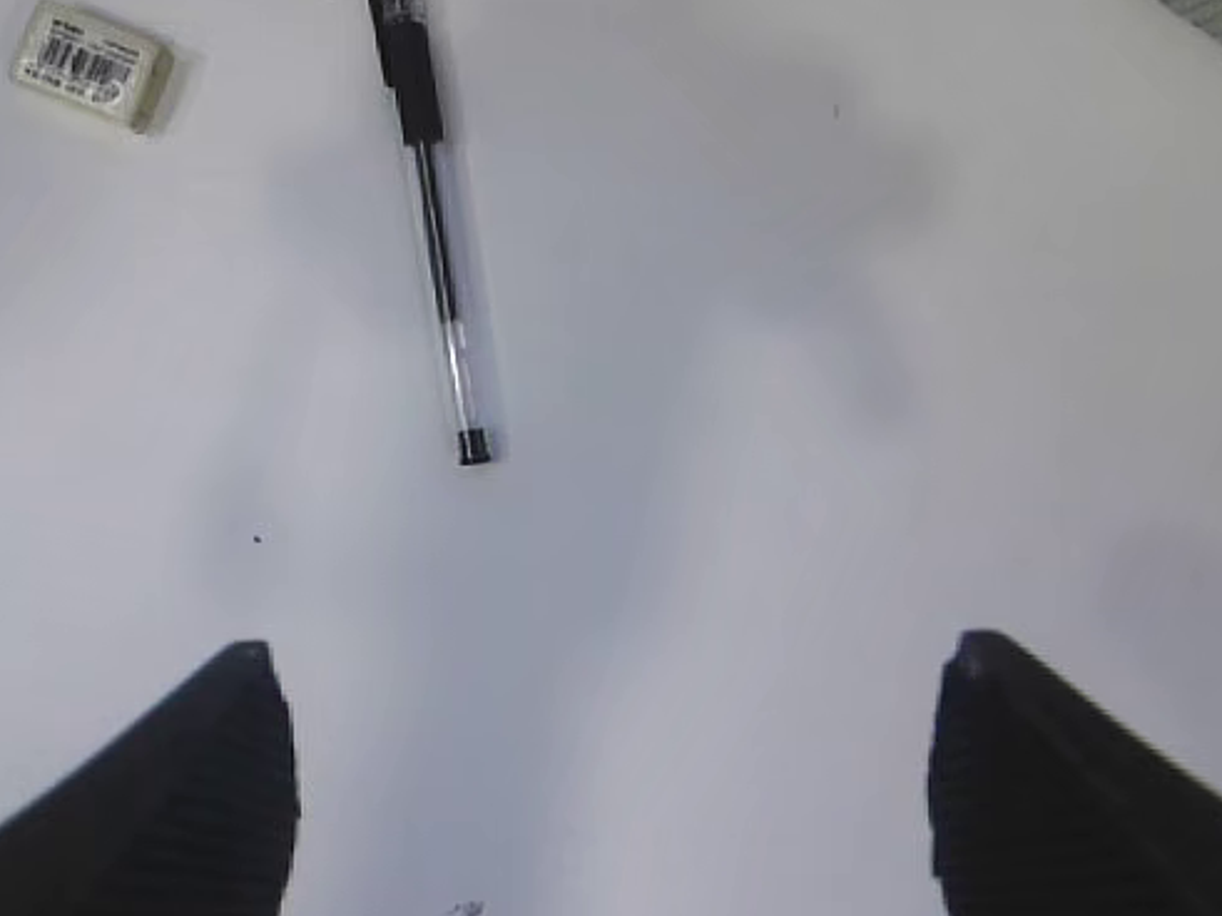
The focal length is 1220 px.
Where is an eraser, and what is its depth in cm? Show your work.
Location: (93, 65)
Edges: (78, 107), (115, 20)
Size in pixels = sqrt((115 - 78)^2 + (107 - 20)^2) = 95 px
Real size ≈ 2.4 cm
Distance = focal length * real size / size in pixels = 1220 * 2.4 / 95 = 30.8 cm
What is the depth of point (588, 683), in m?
0.313
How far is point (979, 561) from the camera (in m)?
0.317
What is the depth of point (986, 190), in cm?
32.1
